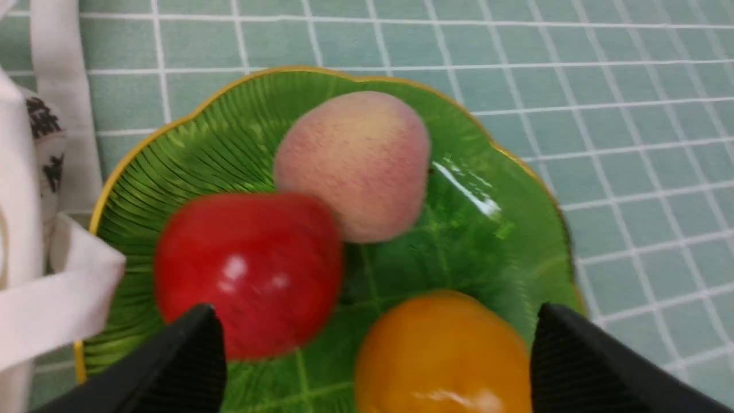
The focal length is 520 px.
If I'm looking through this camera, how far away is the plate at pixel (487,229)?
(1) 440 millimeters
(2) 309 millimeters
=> (2) 309 millimeters
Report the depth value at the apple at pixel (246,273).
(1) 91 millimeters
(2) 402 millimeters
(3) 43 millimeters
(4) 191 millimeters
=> (4) 191 millimeters
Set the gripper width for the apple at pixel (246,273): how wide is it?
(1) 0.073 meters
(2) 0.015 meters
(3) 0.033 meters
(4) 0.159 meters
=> (1) 0.073 meters
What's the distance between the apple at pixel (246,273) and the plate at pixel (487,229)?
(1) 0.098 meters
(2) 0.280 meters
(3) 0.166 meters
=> (3) 0.166 meters
